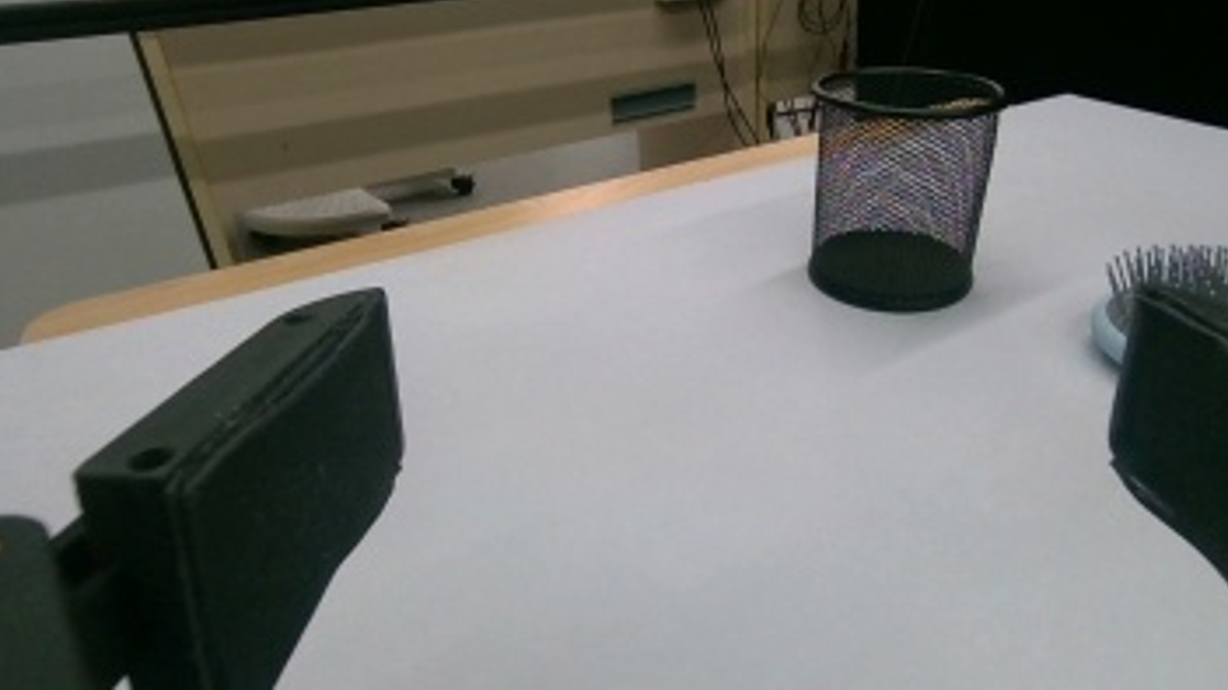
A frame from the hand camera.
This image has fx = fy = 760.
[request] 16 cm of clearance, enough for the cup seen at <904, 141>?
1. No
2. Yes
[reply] 2
